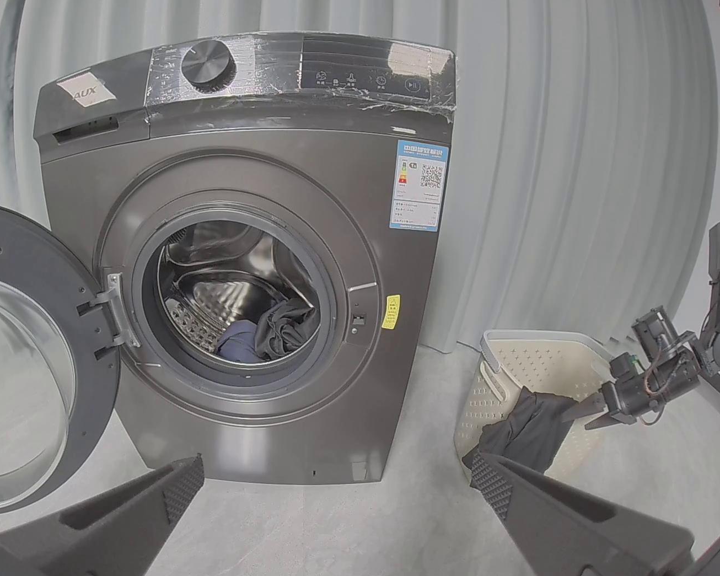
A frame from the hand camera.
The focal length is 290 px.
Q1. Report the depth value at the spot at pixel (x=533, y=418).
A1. 44.6 centimeters

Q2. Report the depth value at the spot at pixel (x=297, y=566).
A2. 40.9 centimeters

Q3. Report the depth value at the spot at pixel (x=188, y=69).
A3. 25.5 centimeters

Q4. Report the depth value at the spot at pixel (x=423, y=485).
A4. 62.8 centimeters

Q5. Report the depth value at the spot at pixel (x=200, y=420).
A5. 47.0 centimeters

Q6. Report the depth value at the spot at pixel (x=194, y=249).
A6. 64.6 centimeters

